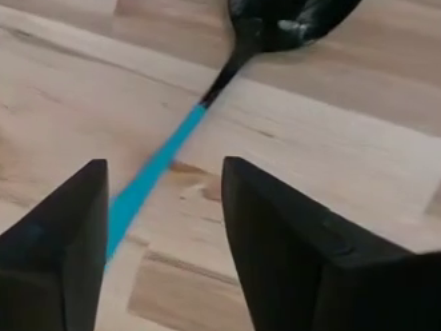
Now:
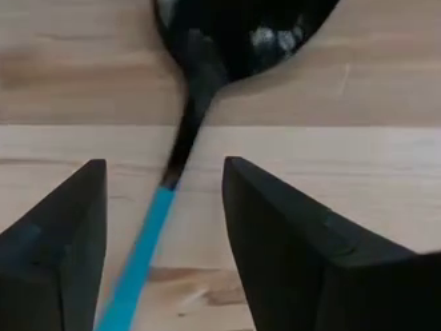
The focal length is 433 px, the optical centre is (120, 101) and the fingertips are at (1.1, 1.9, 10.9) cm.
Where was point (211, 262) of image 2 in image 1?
[214, 169]
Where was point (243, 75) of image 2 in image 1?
[271, 50]
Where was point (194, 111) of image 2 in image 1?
[234, 64]
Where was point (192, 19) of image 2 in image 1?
[253, 4]
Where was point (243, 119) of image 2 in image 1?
[264, 79]
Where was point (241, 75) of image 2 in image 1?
[271, 49]
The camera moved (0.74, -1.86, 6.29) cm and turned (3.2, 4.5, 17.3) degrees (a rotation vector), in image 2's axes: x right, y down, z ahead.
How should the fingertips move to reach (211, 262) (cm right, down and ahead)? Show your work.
Match in image 1: (214, 169)
Lens distortion: small
With the camera's turn undone = (214, 169) rotated by (-3.2, -4.5, -17.3) degrees = (199, 167)
Disparity in y = 167 - 262 = -95 px
Pixels from centre = 167 - 101 = 66 px
Depth = (focal length × move down - pixels from centre × move ahead) / disparity = (433 × (-1.86) - 66 × 6.29) / (-95) = (-805.38 - 415.14) / (-95) = -1220.52 / (-95) = 12.8 cm
Right of the camera = (x - centre x) × depth / focal length = (211 - 120) × 12.8 / 433 = 2.7 cm
Down from the camera = (y - centre y) × depth / focal length = (262 - 101) × 12.8 / 433 = 4.8 cm
From the fingertips = (right, down, depth) - fingertips = (2.7, 4.8, 12.8) - (1.1, 1.9, 10.9) = (1.6, 2.9, 1.9) cm
Between the fingers? no
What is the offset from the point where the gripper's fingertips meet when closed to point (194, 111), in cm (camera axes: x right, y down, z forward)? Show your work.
Match in image 1: (234, 64)
Lens distortion: small
With the camera's turn undone = (234, 64) rotated by (-3.2, -4.5, -17.3) degrees = (186, 62)
Disparity in y = 62 - 111 = -49 px
Pixels from centre = 62 - 101 = -39 px
Depth = (focal length × move down - pixels from centre × move ahead) / disparity = (433 × (-1.86) - (-39) × 6.29) / (-49) = (-805.38 - (-245.31)) / (-49) = -560.07 / (-49) = 11.4 cm
Right of the camera = (x - centre x) × depth / focal length = (194 - 120) × 11.4 / 433 = 1.9 cm
Down from the camera = (y - centre y) × depth / focal length = (111 - 101) × 11.4 / 433 = 0.3 cm
From the fingertips = (right, down, depth) - fingertips = (1.9, 0.3, 11.4) - (1.1, 1.9, 10.9) = (0.8, -1.6, 0.5) cm
Between the fingers? maybe
